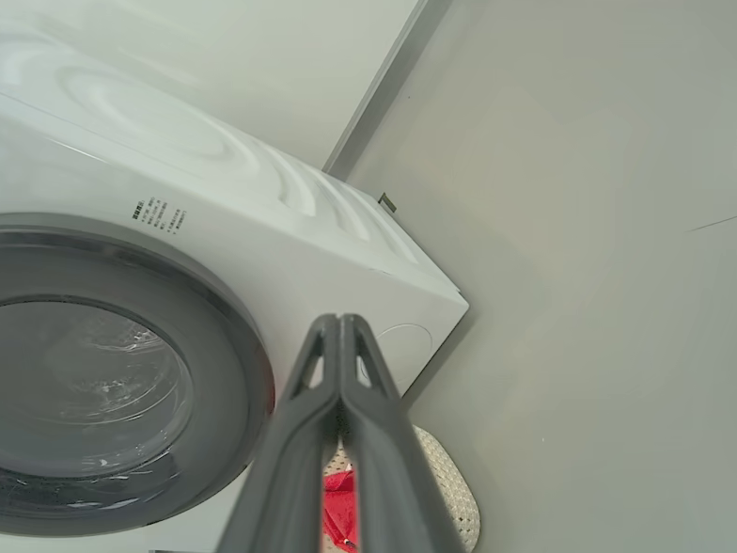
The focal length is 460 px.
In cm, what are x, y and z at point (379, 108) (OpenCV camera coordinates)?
(1.9, -38.6, 110.9)

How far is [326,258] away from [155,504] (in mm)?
407

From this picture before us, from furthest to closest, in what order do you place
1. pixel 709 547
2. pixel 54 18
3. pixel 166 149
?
1. pixel 54 18
2. pixel 166 149
3. pixel 709 547

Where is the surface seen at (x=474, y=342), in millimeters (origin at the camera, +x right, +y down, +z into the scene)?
(148, 94, 673)

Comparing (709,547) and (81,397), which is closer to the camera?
(709,547)

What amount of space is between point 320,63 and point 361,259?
2.007 feet

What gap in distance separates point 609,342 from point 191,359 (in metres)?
0.461

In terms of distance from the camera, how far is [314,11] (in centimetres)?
93.6

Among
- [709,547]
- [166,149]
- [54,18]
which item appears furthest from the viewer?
[54,18]

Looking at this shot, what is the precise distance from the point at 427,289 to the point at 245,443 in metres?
0.296

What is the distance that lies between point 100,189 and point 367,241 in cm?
32.0

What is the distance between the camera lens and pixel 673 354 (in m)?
0.463

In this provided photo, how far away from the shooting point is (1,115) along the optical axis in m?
0.361

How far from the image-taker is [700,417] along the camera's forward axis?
1.374 ft

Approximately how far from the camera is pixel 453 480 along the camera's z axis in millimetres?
575

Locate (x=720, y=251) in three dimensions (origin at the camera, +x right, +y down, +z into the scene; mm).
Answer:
(336, -23, 473)

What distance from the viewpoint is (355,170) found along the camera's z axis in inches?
45.97

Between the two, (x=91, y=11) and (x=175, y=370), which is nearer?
(x=175, y=370)

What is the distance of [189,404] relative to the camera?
1.843 ft

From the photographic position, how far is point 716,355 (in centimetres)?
43.3

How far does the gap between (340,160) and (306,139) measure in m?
0.099

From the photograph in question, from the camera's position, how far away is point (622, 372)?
49.2 cm

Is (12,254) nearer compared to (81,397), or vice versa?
(12,254)
